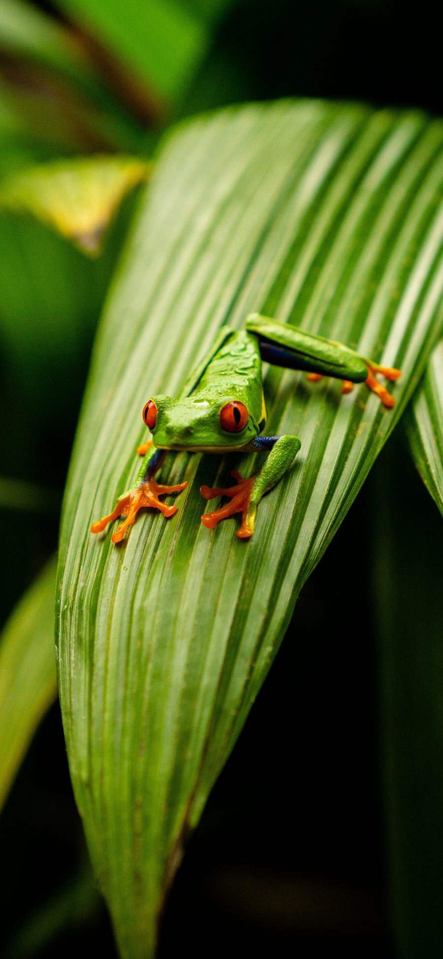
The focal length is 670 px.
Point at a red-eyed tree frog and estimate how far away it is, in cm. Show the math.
Position in the image: (235, 414)
Edge pixels: (94, 532), (330, 339)
Apparent size = √((330 − 94)² + (532 − 339)²) = 305 px
True size ≈ 4.4 cm
Distance from the camera = focal length × true size ÷ apparent size = 670 × 4.4 ÷ 305 = 9.7 cm
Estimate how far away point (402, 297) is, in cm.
10.1
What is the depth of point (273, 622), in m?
0.073
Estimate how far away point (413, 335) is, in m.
0.097
